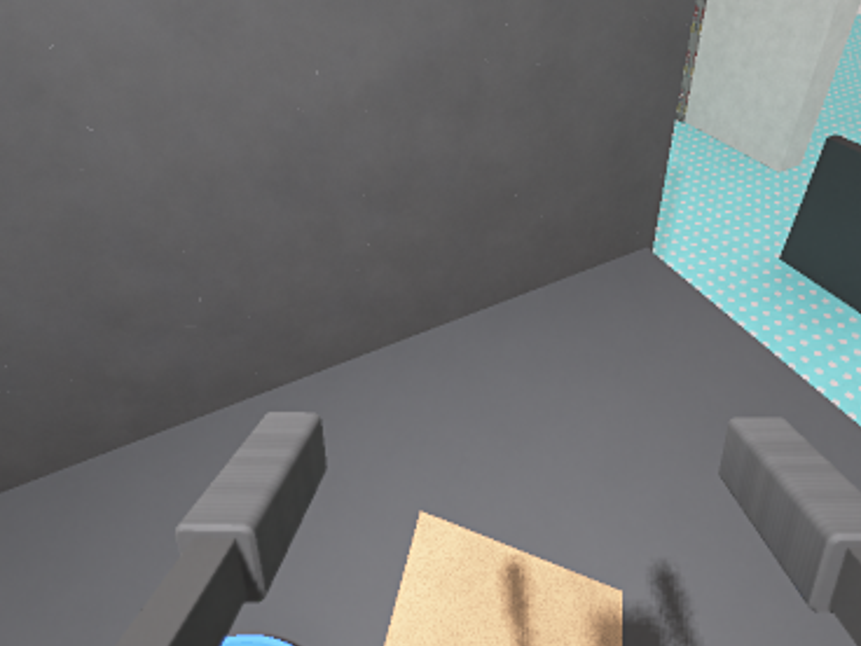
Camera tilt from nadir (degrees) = 46
